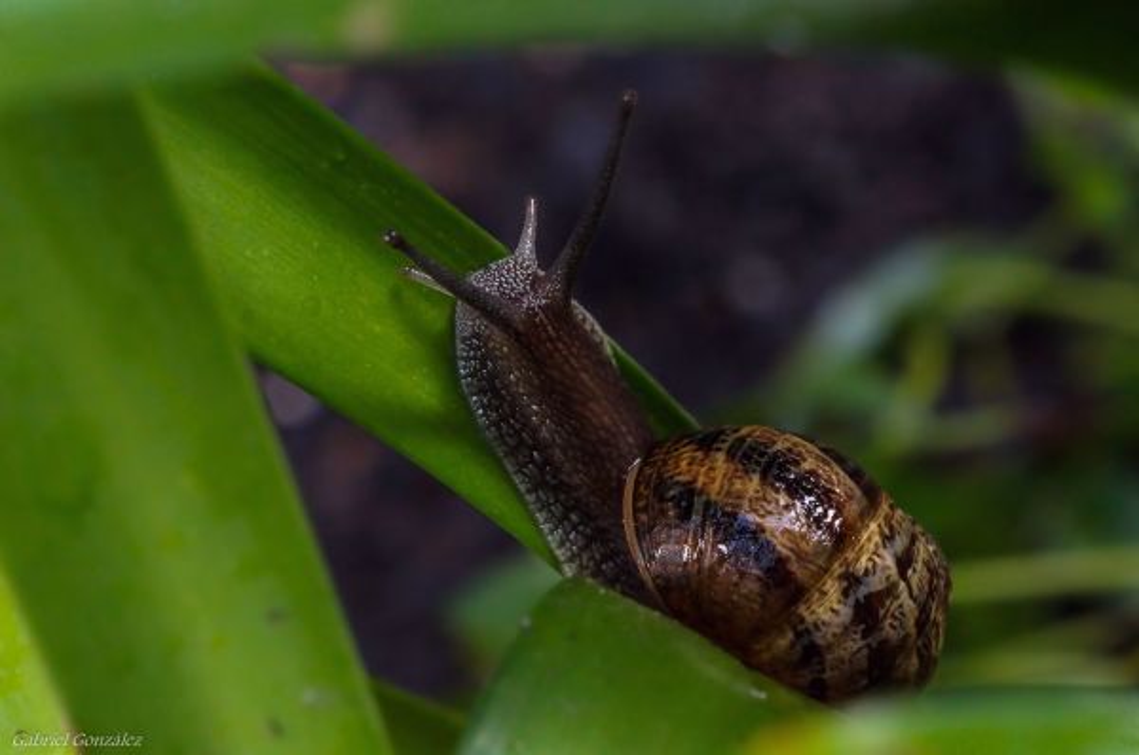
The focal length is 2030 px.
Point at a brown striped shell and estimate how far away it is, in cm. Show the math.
Location: (786, 560)
Opposite edges: (634, 465), (938, 651)
Apparent size = √((938 - 634)² + (651 - 465)²) = 356 px
Real size ≈ 3.0 cm
Depth = focal length · real size / apparent size = 2030 · 3.0 / 356 = 17.1 cm
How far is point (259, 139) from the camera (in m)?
0.133
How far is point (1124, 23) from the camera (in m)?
0.132
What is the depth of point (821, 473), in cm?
17.3
